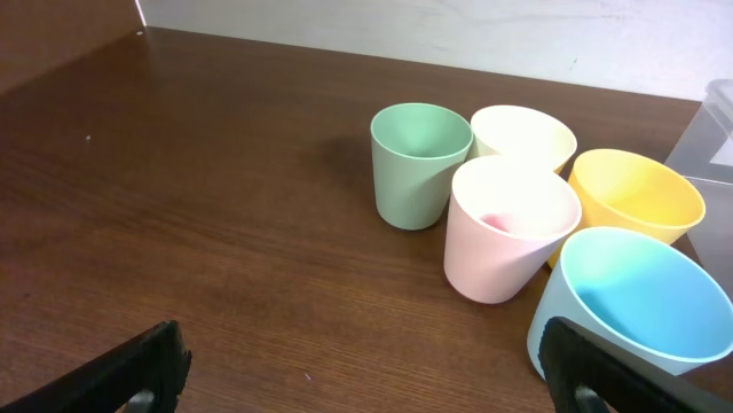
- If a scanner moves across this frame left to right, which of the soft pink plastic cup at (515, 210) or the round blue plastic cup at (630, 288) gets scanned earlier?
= the soft pink plastic cup
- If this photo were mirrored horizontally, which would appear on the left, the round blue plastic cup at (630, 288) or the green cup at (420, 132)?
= the round blue plastic cup
